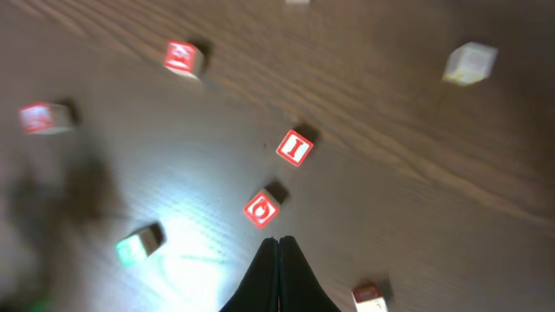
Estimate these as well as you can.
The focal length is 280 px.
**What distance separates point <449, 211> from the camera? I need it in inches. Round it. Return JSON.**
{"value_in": 13}

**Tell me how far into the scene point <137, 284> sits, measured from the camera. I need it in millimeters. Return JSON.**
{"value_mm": 350}

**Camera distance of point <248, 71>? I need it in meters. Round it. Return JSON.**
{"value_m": 0.34}

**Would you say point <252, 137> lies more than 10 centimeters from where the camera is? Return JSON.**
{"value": true}

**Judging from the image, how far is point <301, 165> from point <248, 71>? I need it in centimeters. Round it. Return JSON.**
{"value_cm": 13}

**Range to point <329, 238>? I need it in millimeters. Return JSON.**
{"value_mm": 336}

